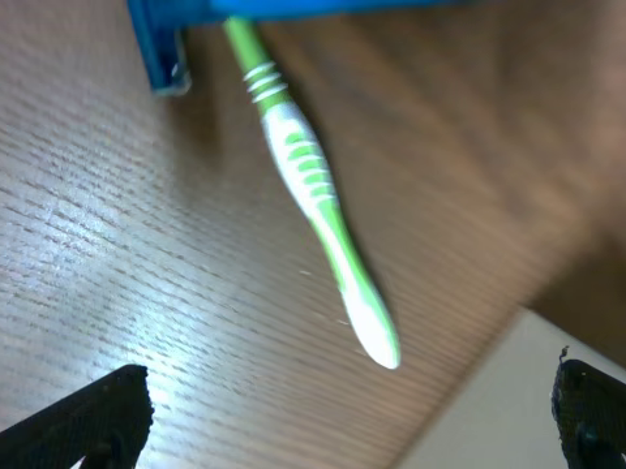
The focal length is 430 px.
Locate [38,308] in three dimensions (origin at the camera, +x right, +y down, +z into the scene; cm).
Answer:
(-9.4, 2.5, 15.2)

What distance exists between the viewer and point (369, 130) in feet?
0.496

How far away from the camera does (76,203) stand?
5.59 inches

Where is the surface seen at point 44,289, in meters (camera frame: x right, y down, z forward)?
(-0.091, 0.019, 0.150)

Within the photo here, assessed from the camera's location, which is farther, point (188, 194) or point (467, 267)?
point (467, 267)

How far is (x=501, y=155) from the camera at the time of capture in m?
0.164

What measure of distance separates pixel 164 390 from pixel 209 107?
4.36 inches

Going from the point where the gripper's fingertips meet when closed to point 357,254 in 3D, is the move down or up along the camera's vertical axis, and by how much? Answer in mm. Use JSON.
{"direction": "up", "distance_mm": 26}

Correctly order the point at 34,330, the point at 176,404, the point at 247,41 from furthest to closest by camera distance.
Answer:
the point at 176,404, the point at 34,330, the point at 247,41

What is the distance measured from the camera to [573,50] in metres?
0.154

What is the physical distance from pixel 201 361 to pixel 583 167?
17.9cm

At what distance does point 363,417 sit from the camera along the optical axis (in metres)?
0.197

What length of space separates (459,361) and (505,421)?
3.3 cm

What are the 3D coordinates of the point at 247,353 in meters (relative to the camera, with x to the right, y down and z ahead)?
(-0.026, 0.048, 0.173)

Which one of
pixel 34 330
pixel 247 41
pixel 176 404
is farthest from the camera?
pixel 176 404

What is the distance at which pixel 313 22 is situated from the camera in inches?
5.34

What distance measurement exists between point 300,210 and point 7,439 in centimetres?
10.7

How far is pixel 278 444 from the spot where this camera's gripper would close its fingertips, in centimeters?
11.8

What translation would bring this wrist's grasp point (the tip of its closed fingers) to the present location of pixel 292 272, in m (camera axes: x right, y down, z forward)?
(-0.014, -0.019, 0.070)

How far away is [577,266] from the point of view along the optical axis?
0.191 meters

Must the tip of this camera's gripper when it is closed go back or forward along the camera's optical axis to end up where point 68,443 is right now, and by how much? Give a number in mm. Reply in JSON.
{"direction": "back", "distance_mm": 21}

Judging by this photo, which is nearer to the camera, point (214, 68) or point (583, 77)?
point (214, 68)

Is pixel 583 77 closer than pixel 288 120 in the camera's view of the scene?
No

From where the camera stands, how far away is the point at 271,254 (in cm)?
16.1

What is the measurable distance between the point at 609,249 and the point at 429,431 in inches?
4.91

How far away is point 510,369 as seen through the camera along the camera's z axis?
0.593 feet

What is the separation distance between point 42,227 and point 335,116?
0.338ft
